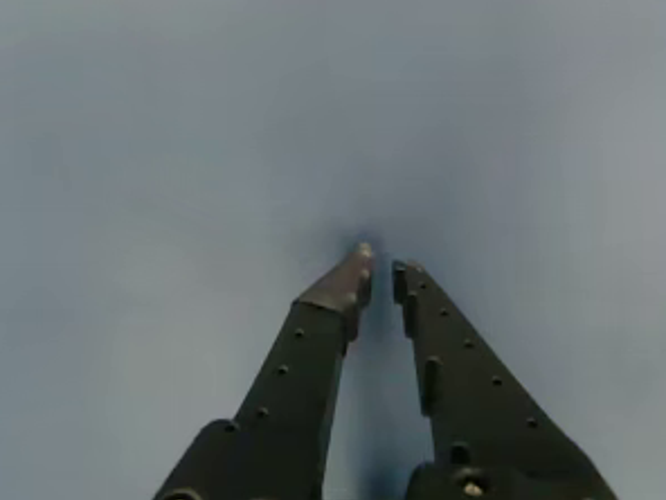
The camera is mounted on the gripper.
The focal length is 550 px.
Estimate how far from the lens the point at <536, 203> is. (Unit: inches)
6.0 in
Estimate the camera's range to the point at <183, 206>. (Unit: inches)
6.5 in
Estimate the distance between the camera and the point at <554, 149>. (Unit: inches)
5.9 in
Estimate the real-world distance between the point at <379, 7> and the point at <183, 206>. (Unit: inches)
3.2 in
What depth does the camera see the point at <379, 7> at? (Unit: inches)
5.9 in
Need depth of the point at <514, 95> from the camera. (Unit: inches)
5.9 in
